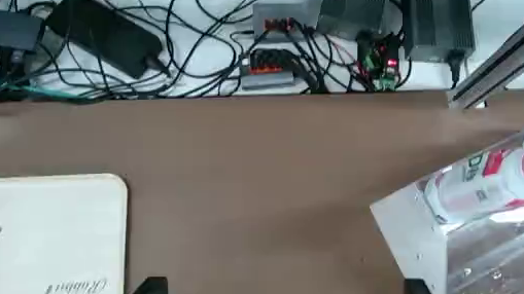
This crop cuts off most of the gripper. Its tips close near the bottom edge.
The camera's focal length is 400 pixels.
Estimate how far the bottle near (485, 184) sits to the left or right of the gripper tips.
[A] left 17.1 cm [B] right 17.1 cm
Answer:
[B] right 17.1 cm
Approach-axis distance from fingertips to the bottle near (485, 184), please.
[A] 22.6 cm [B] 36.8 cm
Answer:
[A] 22.6 cm
